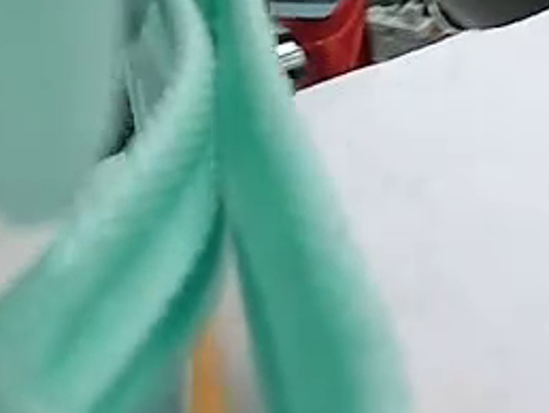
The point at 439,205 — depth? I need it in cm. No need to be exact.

About 42 cm.

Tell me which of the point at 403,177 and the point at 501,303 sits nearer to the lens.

The point at 501,303, by the look of it.

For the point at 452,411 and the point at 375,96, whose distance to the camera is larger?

Looks like the point at 375,96.

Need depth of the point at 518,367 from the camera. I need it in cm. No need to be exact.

About 35 cm.

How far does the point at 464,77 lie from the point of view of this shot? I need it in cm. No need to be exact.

Looks like 49 cm.

